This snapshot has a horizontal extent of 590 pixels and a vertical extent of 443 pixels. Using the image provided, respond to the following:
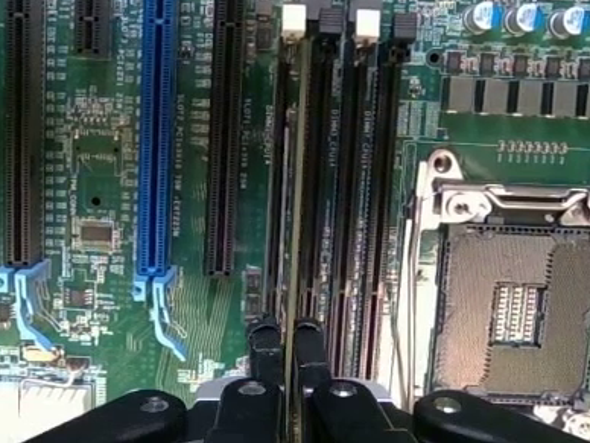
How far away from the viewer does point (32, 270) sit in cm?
17.7

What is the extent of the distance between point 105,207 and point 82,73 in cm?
4.2

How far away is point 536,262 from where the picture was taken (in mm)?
198

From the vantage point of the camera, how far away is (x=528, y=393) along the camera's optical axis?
20.6cm

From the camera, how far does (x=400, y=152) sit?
18.9 cm

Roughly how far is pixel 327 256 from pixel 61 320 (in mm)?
88

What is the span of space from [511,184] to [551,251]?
0.025m

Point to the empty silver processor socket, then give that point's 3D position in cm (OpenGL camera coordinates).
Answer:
(529,303), at (7.4, -2.6, -20.1)

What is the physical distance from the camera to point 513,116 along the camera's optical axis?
0.190 meters

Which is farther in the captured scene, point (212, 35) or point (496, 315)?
point (496, 315)

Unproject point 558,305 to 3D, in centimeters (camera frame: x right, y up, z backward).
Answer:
(8.4, -2.6, -20.2)

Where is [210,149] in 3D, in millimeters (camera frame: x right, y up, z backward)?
(-25, 21, -177)

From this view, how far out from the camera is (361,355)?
0.650ft

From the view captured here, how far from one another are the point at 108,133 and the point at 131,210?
25 mm

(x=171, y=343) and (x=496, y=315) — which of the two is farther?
(x=496, y=315)

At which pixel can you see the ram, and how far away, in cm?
[286, 242], 18.9 cm

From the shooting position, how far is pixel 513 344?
20.3cm

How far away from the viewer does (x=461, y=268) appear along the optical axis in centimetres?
19.6
